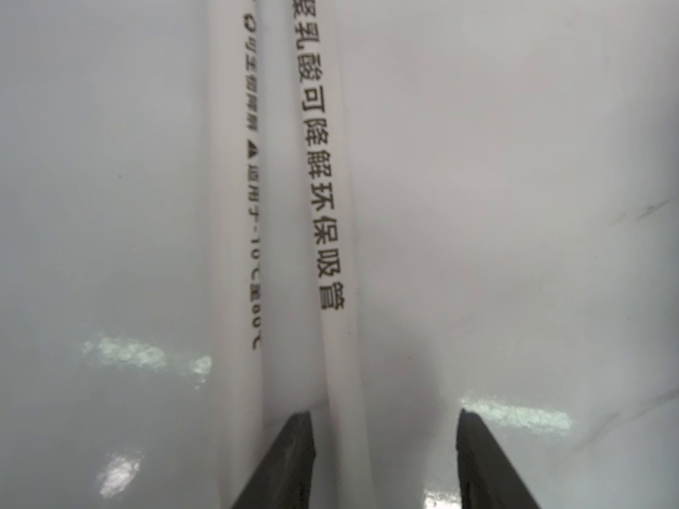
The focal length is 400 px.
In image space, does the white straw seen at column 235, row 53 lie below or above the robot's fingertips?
above
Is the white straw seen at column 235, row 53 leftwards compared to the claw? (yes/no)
yes
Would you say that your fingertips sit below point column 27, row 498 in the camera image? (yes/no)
no
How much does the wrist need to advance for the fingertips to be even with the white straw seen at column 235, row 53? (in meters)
0.041
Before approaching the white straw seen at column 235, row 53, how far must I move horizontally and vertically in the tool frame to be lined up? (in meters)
0.037 left and 0.077 up
